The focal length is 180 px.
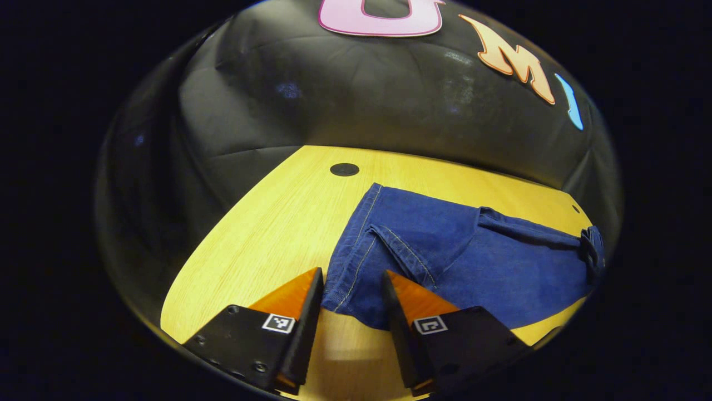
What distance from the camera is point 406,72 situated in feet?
0.313

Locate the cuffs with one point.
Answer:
(356, 262)

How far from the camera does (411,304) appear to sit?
47mm

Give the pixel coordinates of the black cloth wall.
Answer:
(361, 100)
